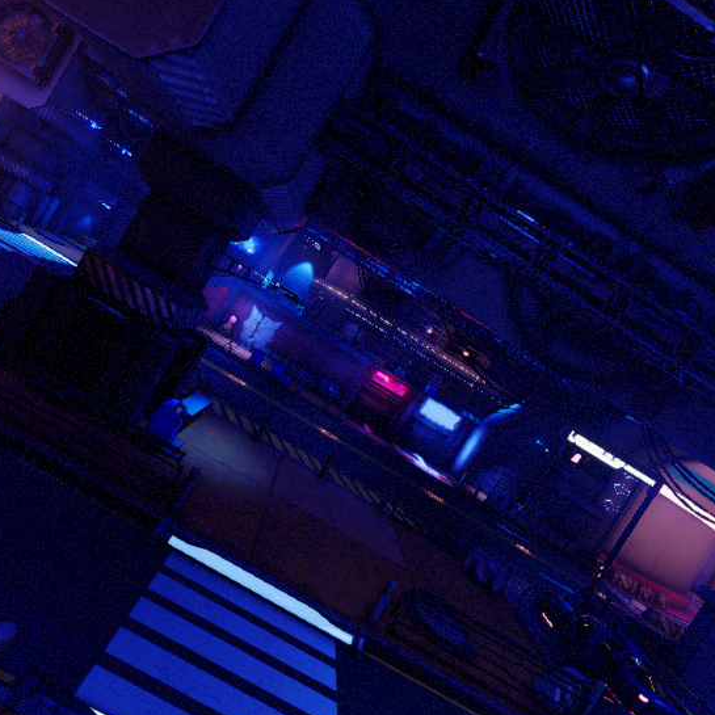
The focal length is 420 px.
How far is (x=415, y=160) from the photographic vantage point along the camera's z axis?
38.9ft

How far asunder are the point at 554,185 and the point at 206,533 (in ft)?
45.6

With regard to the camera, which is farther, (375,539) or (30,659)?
(375,539)

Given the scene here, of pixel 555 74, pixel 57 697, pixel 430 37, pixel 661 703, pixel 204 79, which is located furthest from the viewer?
pixel 661 703

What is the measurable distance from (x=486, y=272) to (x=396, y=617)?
1165cm

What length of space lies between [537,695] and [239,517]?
8.54 m

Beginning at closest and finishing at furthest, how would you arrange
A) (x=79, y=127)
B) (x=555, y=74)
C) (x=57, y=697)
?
(x=57, y=697) → (x=555, y=74) → (x=79, y=127)

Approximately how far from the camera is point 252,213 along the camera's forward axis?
42.0ft

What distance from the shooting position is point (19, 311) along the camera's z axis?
10.5 meters

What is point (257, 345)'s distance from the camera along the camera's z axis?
35326mm

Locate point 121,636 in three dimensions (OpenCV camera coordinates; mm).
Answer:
(-3452, 4064, 6033)

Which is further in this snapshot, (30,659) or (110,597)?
(110,597)

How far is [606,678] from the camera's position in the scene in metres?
13.0

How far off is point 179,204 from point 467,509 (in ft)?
80.2

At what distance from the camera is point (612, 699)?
42.5ft

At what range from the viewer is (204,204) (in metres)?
11.3

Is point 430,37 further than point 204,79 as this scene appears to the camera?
Yes

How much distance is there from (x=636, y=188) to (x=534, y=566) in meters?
21.3

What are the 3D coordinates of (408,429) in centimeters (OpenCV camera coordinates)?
(441, 636, 3748)

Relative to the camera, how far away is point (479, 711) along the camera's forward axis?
30.7 feet

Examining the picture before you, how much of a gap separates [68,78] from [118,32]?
28.0 metres

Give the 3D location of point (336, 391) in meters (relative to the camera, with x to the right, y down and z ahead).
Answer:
(-1.82, 2.78, 34.45)

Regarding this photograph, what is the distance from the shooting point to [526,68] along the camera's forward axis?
887 cm
